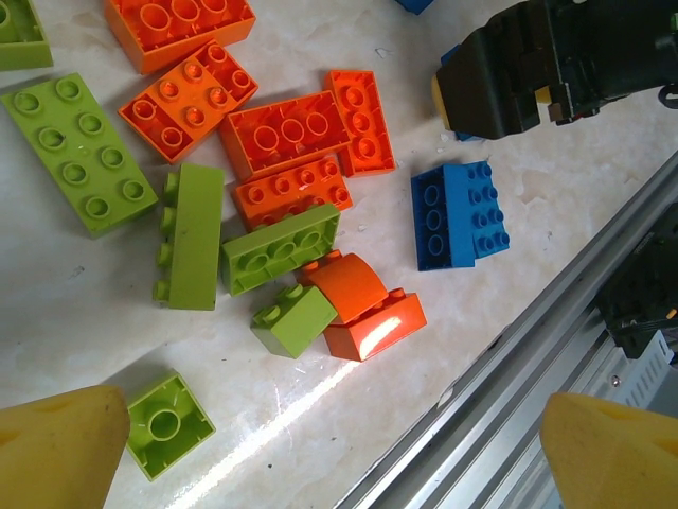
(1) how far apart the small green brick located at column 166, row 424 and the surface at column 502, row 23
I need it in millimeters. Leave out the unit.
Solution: 253
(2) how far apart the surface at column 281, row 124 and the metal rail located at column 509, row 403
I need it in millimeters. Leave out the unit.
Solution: 248
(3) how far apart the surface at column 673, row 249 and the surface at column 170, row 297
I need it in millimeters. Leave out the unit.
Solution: 429
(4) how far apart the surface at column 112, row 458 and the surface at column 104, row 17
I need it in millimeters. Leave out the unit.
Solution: 207
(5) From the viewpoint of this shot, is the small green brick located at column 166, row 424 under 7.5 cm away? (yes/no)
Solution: No.
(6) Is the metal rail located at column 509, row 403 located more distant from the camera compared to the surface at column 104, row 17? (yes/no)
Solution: Yes.
